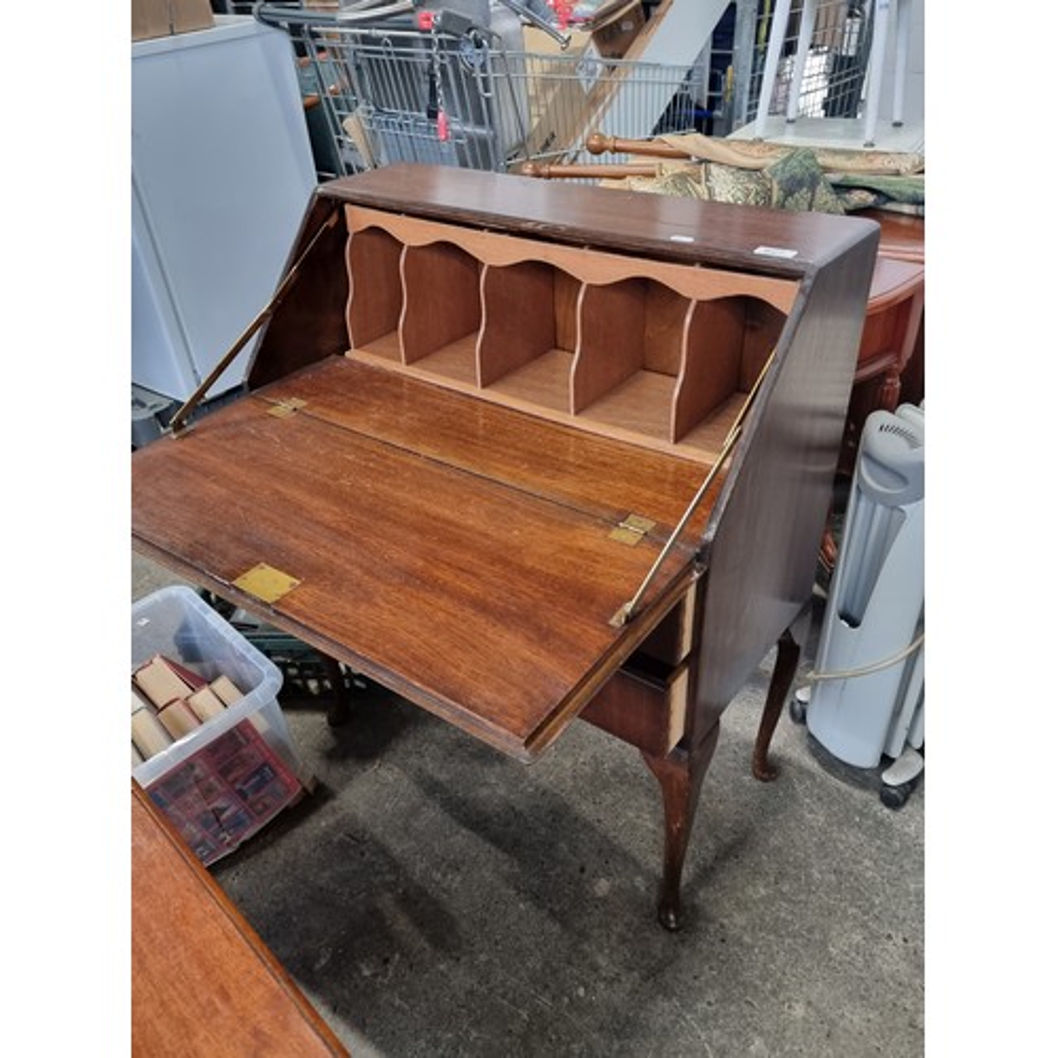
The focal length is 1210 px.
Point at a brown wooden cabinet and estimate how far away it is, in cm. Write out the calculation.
Pixel: (534, 458)
Edge pixels: (134, 464), (838, 445)
Apparent size = sqrt((838 - 134)^2 + (464 - 445)^2) = 704 px
Real size ≈ 88.3 cm
Depth = focal length * real size / apparent size = 1210 * 88.3 / 704 = 151.8 cm
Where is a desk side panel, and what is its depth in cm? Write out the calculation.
Pixel: (783, 483)
Edge pixels: (699, 733), (868, 233)
Apparent size = sqrt((868 - 699)^2 + (733 - 233)^2) = 528 px
Real size ≈ 64.4 cm
Depth = focal length * real size / apparent size = 1210 * 64.4 / 528 = 147.6 cm
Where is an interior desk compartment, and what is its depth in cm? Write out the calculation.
Pixel: (561, 329)
Edge pixels: (350, 282), (760, 367)
Apparent size = sqrt((760 - 350)^2 + (367 - 282)^2) = 419 px
Real size ≈ 58.4 cm
Depth = focal length * real size / apparent size = 1210 * 58.4 / 419 = 168.6 cm
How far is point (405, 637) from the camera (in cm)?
128.7
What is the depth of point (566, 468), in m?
1.533
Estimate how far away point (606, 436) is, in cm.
158.7
